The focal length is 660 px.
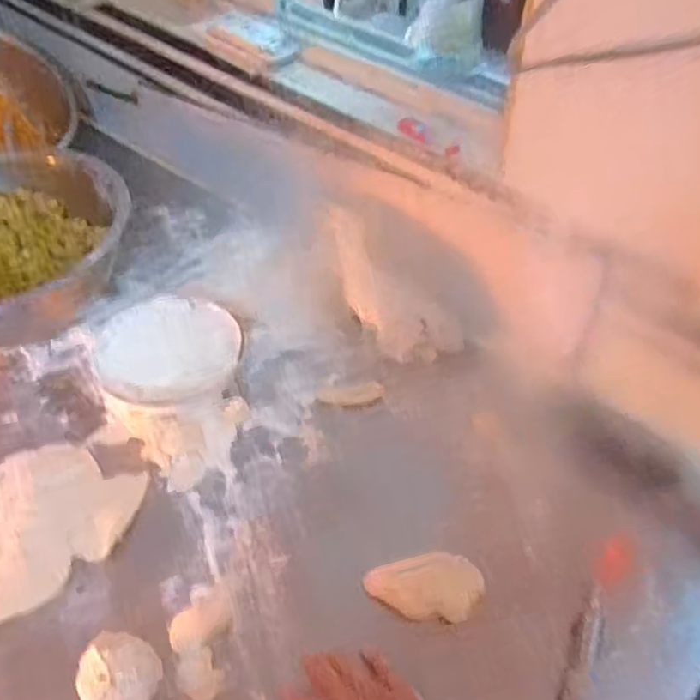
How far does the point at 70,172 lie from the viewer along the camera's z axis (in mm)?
965

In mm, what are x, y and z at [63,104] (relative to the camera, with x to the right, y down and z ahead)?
(-495, -420, 1178)

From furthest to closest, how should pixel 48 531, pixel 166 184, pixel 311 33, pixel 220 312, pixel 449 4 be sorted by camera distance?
pixel 449 4
pixel 166 184
pixel 311 33
pixel 220 312
pixel 48 531

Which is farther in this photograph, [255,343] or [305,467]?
[255,343]

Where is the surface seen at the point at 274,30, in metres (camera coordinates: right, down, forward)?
(-0.103, -0.432, 0.938)

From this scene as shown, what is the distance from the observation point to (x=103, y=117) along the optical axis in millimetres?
1252

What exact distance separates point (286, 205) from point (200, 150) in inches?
9.11

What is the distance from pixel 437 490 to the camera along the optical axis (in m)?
0.710

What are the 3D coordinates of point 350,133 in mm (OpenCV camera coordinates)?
(1, -272, 861)

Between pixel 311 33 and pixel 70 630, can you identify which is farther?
pixel 311 33

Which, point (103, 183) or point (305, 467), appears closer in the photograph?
point (305, 467)

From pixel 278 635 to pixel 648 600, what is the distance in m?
0.366

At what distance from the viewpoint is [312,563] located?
65.1cm

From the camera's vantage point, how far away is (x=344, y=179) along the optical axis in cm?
87.9

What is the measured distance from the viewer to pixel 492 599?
621 mm

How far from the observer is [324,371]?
82.7 centimetres

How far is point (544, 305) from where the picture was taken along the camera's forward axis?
780mm

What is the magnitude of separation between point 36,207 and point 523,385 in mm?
734

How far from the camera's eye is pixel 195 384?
2.600 ft

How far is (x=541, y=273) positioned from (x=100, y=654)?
1.964 feet

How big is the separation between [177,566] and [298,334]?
34.3 centimetres

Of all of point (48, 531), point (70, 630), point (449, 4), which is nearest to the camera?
point (70, 630)

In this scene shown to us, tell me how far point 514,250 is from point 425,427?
232 millimetres
